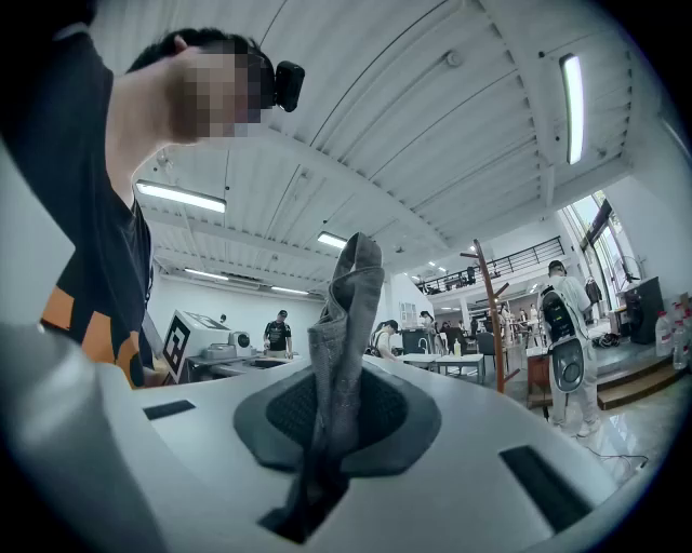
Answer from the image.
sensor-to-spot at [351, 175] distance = 1.60 m
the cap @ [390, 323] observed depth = 2.28 m
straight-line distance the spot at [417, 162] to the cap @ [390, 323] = 2.09 m
